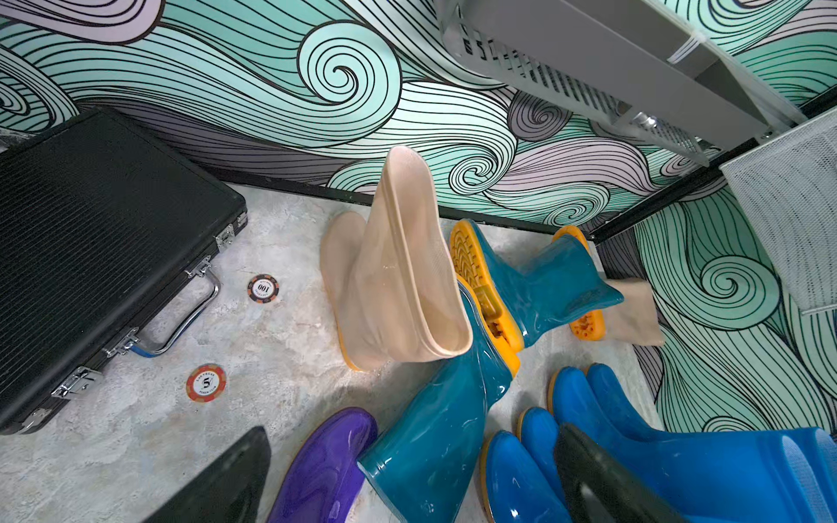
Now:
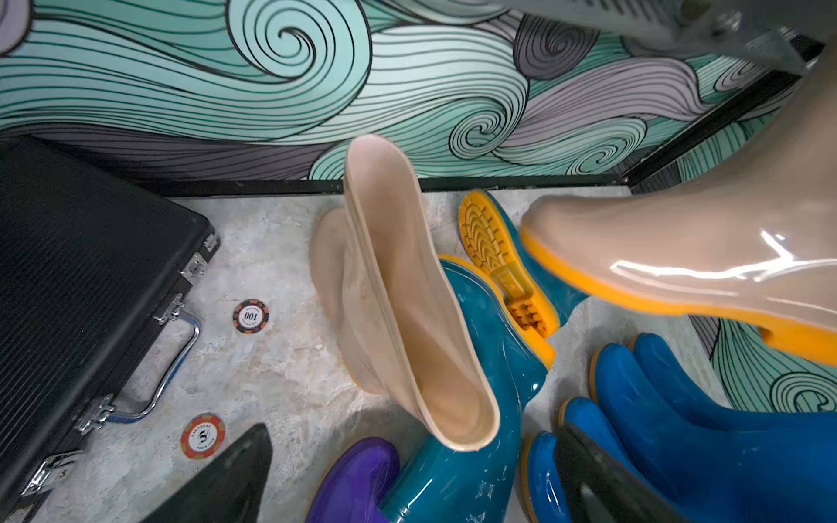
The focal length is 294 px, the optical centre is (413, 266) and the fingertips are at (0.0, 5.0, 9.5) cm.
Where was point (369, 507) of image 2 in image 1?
[347, 463]
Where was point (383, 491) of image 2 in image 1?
[362, 450]
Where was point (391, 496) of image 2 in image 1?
[370, 452]
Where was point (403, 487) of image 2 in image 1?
[382, 446]
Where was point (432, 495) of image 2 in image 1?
[405, 459]
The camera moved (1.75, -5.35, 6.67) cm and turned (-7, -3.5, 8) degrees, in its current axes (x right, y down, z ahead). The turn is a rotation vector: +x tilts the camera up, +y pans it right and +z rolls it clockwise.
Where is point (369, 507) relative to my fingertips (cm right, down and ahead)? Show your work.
In image 1: (347, 463)
Lens distortion: small
Corrected for the turn = (347, 463) rotated by (7, 3.5, -8) degrees = (393, 419)
Shift in y = 419 − 507 = -88 px
Pixels from centre = 419 − 266 = 153 px
Depth = (focal length × move down − pixels from centre × move ahead) ÷ shift = (294 × (-5.35) − 153 × 6.67) ÷ (-88) = (-1572.9 − 1020.51) ÷ (-88) = -2593.41 ÷ (-88) = 29.5 cm
Right of the camera ≈ -4.4 cm
Down from the camera ≈ 22.7 cm
Offset = (right, down, depth) − fingertips = (-4.4, 22.7, 29.5) − (0.0, 5.0, 9.5) = (-4.4, 17.7, 20.0) cm
Between the fingers? no
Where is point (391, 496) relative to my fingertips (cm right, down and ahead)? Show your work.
In image 1: (370, 452)
Lens distortion: small
Corrected for the turn = (370, 452) rotated by (7, 3.5, -8) degrees = (412, 407)
Shift in y = 407 − 496 = -89 px
Pixels from centre = 407 − 266 = 141 px
Depth = (focal length × move down − pixels from centre × move ahead) ÷ shift = (294 × (-5.35) − 141 × 6.67) ÷ (-89) = (-1572.9 − 940.47) ÷ (-89) = -2513.37 ÷ (-89) = 28.2 cm
Right of the camera ≈ -2.1 cm
Down from the camera ≈ 20.6 cm
Offset = (right, down, depth) − fingertips = (-2.1, 20.6, 28.2) − (0.0, 5.0, 9.5) = (-2.1, 15.6, 18.7) cm
Between the fingers? no
